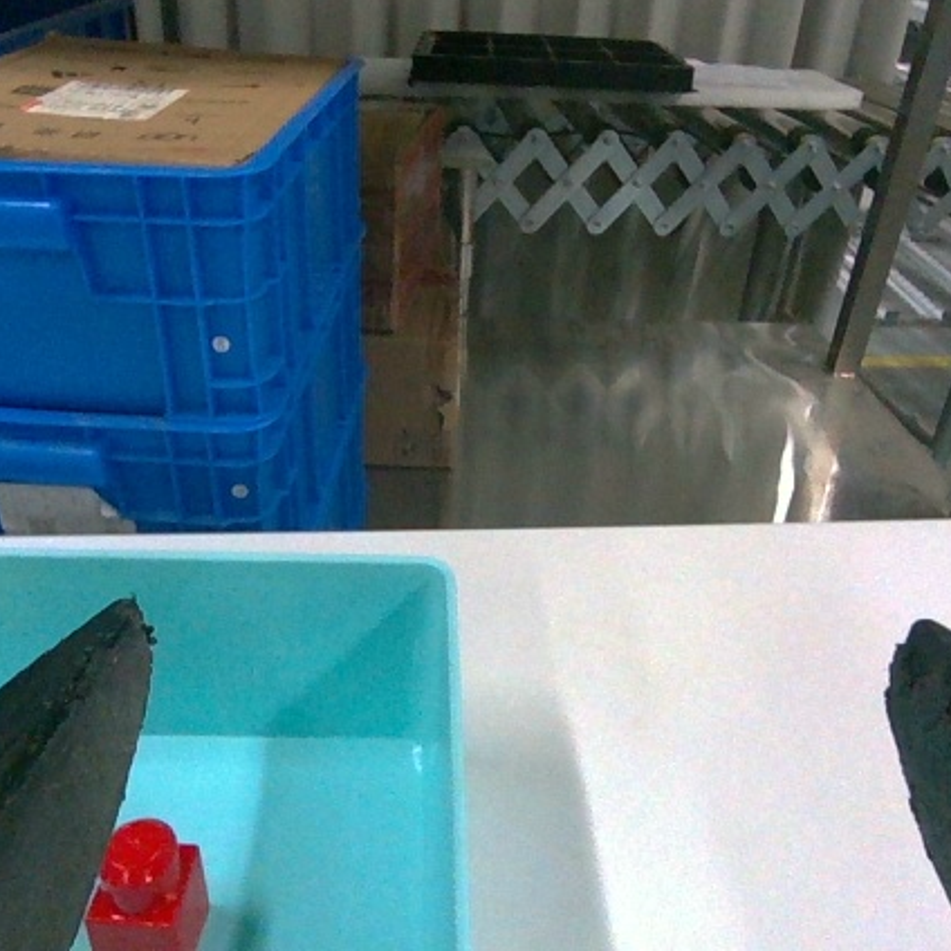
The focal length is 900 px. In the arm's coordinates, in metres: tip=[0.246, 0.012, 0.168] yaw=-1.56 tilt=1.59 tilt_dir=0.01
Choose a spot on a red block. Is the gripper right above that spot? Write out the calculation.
Red block: at (149, 891)
Spot straight below the gripper: below the picture
Offset right in the picture ≈ -0.099 m
Offset up in the picture ≈ 0.105 m
Picture right, in the arm's axes = (cos(yaw), sin(yaw)) = (cos(-1.56), sin(-1.56)) = (0.011, -1.000)
Picture up, in the arm's axes = (-sin(yaw), cos(yaw)) = (1.000, 0.011)
Move = offset right × picture right + offset up × picture up = -0.099 × (0.011, -1.000) + 0.105 × (1.000, 0.011) = (0.104, 0.100) m
Target = tip + move = (0.246, 0.012) + (0.104, 0.100) = (0.350, 0.112) m
Length of the move = √(0.104² + 0.100²) = 0.144 m
Lined up (within 0.02 m)? 0.144 ≥ 0.02, so no
